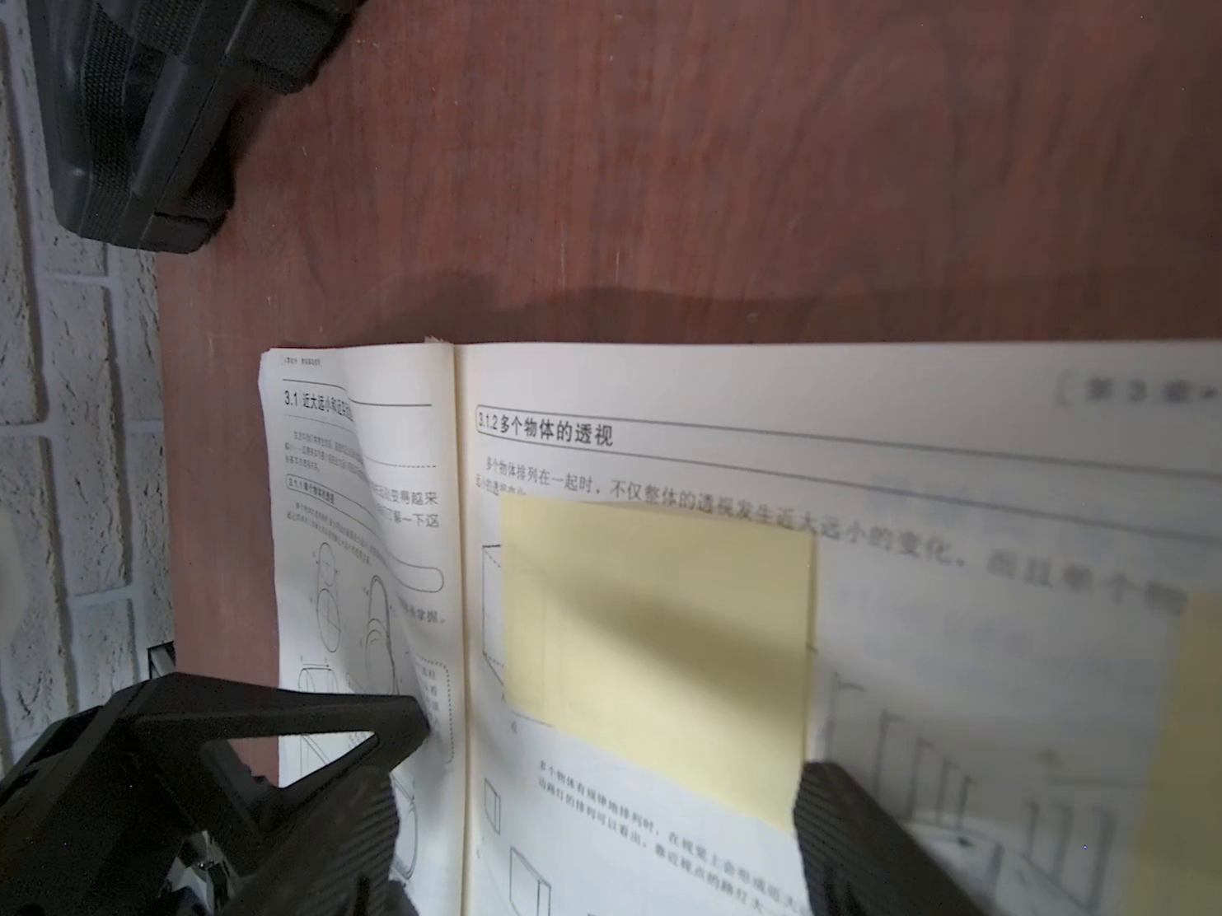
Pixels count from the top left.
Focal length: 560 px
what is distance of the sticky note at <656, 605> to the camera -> Around 11.9 cm
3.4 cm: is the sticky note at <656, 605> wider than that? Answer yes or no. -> Yes
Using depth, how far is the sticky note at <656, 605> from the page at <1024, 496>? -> Around 6.7 cm
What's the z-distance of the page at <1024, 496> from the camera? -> Around 7.7 cm
